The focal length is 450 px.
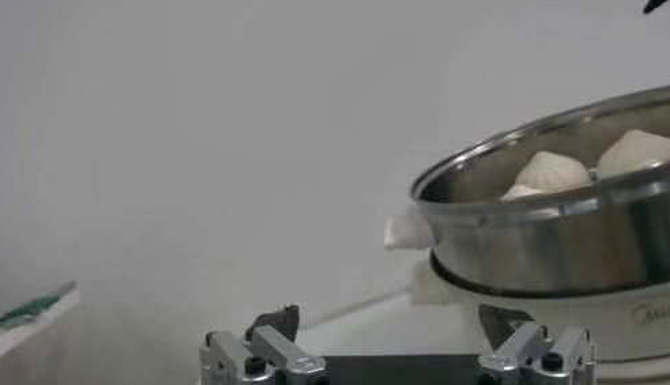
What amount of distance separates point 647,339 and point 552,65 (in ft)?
1.615

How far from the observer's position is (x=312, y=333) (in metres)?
0.714

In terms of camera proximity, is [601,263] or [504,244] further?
[504,244]

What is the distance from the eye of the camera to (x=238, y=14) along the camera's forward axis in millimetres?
665

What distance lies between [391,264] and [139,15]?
1.745 ft

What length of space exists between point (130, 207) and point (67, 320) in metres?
0.231

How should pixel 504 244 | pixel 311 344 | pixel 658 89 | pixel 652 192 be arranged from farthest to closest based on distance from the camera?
pixel 311 344 > pixel 658 89 > pixel 504 244 > pixel 652 192

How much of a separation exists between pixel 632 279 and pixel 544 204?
0.070 m

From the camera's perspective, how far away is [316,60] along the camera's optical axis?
0.670 meters

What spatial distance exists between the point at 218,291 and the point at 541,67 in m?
0.618

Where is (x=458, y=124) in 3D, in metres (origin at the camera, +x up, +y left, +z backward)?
(0.104, -0.189, -0.676)

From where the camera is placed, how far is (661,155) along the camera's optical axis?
14.49 inches

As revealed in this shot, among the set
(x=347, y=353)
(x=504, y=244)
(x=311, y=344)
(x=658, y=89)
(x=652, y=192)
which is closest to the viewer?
(x=652, y=192)

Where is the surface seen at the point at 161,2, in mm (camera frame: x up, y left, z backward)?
(274, 248, -669)

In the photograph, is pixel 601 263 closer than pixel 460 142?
Yes

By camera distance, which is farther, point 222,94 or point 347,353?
point 222,94

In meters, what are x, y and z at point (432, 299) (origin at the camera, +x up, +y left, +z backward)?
(-0.098, -0.089, -0.399)

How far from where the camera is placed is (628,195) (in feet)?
0.804

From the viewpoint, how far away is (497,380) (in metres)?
0.147

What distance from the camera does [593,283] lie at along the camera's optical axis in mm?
269

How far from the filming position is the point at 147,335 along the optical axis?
2.518 ft

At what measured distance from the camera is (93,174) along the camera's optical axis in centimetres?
72.2

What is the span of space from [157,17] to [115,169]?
0.238 m
